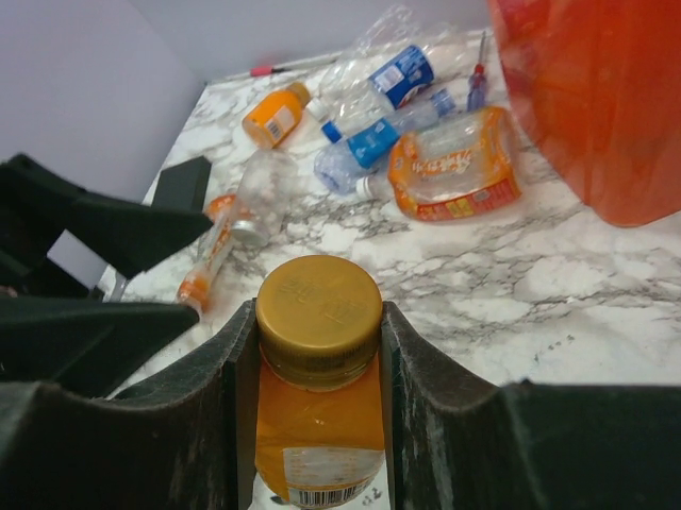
### From where this photo was taken, how far away is point (595, 298)? Reply in plain English.
384 mm from the camera.

### From where this photo was taken, how far away is point (541, 346)? Reply in plain English.
384 mm from the camera.

### From where this photo was taken, how far away is point (202, 78)? Reply in plain English.
923 mm from the camera.

### From where this photo was taken, how far away is point (500, 146)? Reply in plain English.
425 mm from the camera.

### From where this photo was taken, how far away is point (329, 186)? Reply in plain English.
577 mm from the camera.

